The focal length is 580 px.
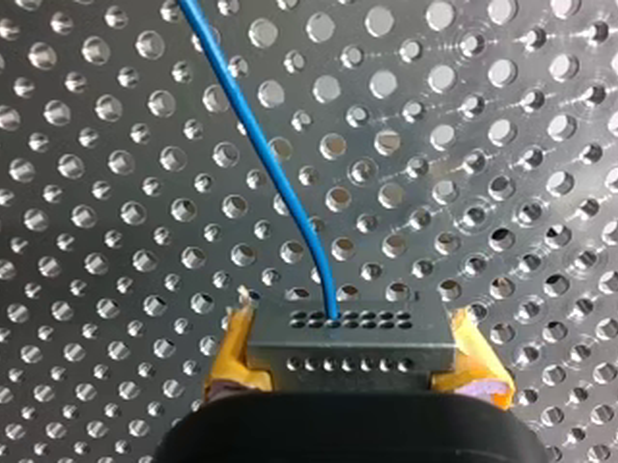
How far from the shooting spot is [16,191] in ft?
0.769

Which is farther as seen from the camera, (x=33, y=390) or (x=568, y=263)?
(x=33, y=390)

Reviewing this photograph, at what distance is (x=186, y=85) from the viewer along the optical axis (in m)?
0.212

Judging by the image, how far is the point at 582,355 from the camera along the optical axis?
0.747 feet

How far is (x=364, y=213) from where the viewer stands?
0.717 ft

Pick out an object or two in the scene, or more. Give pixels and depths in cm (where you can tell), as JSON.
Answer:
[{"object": "perforated bench", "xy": [557, 193], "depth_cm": 20.7}, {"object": "blue cable", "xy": [269, 164]}, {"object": "grey connector", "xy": [352, 338], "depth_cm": 11.4}]

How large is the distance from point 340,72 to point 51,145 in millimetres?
112

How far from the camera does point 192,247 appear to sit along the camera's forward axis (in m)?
0.233

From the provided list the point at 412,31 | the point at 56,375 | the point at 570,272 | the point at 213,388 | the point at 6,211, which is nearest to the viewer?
the point at 213,388

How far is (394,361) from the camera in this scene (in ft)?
0.369

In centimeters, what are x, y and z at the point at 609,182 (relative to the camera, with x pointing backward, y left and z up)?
(-20.6, -10.9, 1.8)

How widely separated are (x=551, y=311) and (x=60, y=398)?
21.4 centimetres

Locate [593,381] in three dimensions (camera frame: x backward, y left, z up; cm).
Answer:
(-23.0, -11.6, -6.1)

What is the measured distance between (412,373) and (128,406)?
0.186 metres

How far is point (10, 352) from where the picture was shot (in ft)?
0.855

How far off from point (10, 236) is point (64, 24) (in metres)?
0.087

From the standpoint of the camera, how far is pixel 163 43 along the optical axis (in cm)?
20.8

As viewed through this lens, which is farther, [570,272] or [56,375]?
[56,375]
